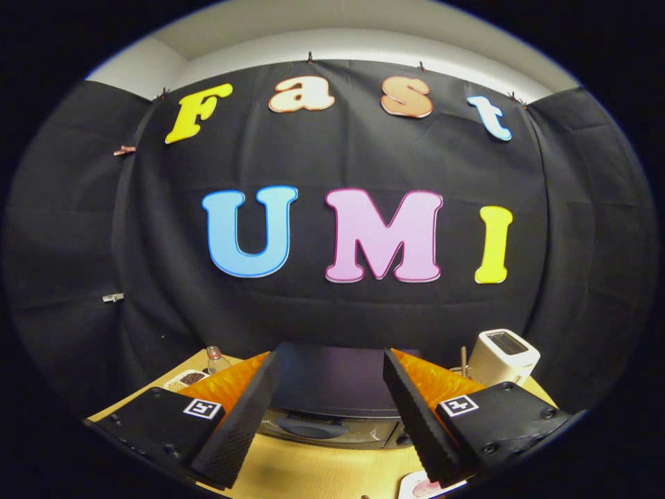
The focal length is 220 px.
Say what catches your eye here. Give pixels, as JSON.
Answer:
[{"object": "toaster oven", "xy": [328, 388]}, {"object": "white plate", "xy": [422, 486]}, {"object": "thin wooden stick", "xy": [464, 360]}, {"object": "small clear bottle", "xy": [217, 358]}, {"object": "white tray", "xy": [187, 380]}, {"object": "door handle", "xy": [307, 427]}]

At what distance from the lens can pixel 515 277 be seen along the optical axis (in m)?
0.623

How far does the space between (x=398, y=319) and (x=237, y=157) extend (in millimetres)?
818

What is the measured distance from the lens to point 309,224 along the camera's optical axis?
0.658 m

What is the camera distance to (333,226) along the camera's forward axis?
0.653m

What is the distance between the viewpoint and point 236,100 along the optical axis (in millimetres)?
628

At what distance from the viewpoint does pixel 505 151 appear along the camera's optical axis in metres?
0.578

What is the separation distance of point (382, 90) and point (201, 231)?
34.59 inches

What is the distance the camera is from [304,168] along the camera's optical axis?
644mm

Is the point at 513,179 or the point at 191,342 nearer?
the point at 513,179

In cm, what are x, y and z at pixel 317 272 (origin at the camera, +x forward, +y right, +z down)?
(66.9, -4.5, 7.8)

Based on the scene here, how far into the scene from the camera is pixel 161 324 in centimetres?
73.3

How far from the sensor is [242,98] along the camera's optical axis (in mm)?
626

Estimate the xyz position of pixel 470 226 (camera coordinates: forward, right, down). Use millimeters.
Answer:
(622, 445, -85)

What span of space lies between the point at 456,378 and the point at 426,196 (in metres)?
0.638

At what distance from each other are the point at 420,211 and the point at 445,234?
115 millimetres
